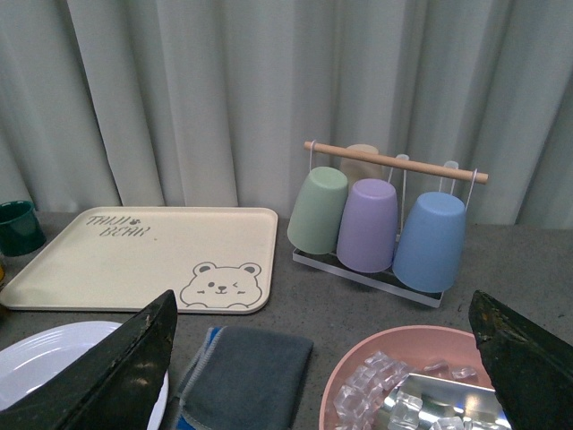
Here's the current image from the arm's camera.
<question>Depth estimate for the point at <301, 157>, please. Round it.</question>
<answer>62cm.</answer>
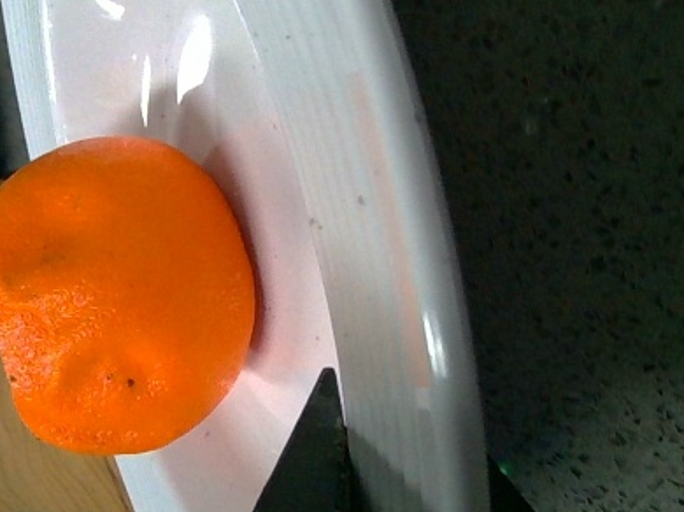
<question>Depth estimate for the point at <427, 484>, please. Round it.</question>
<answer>7cm.</answer>
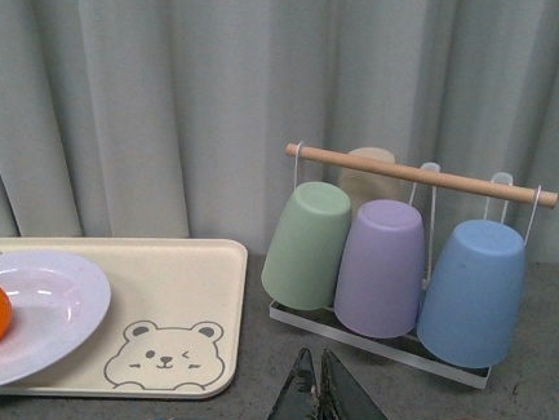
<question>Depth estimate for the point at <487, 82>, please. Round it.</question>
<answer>60cm.</answer>
